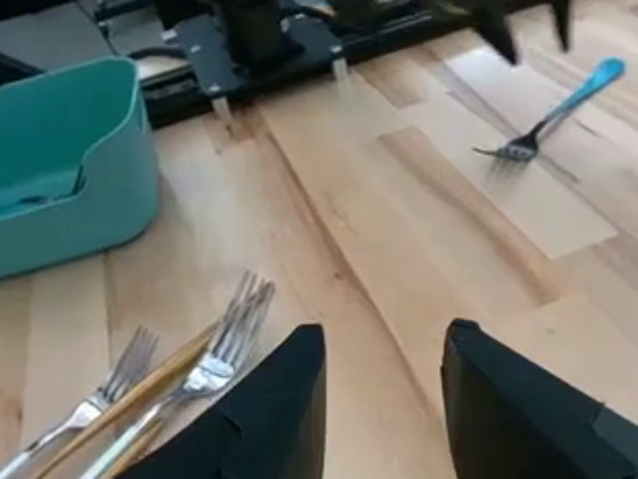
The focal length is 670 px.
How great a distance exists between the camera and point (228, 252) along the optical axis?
16.11 inches

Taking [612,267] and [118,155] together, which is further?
[118,155]

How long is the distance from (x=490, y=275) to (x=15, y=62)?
15.70 inches

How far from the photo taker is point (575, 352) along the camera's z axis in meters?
0.296

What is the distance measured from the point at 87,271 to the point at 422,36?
35.6cm

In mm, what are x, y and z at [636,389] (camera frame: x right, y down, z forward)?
(132, 62, 275)

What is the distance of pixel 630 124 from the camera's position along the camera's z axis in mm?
426

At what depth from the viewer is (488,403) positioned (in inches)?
3.30

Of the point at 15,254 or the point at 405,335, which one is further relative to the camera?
the point at 15,254

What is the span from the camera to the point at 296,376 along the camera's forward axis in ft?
0.274

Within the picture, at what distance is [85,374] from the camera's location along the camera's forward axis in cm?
35.0

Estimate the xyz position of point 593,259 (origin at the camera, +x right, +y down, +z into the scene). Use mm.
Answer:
(140, 10, 339)

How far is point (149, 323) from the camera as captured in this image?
1.221 feet

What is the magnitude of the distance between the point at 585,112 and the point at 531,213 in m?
0.119

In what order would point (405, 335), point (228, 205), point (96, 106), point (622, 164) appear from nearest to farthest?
point (405, 335) < point (622, 164) < point (228, 205) < point (96, 106)

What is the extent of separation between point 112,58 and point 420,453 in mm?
362

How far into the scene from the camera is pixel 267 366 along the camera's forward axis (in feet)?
0.286

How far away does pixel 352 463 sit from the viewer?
27.6 cm

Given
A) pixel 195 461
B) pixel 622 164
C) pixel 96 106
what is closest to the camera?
pixel 195 461

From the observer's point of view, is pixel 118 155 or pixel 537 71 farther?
pixel 537 71

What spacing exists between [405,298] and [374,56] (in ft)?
1.023

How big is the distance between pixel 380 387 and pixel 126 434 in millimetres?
117

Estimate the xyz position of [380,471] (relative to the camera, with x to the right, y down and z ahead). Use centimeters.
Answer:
(2.5, 9.4, 27.0)
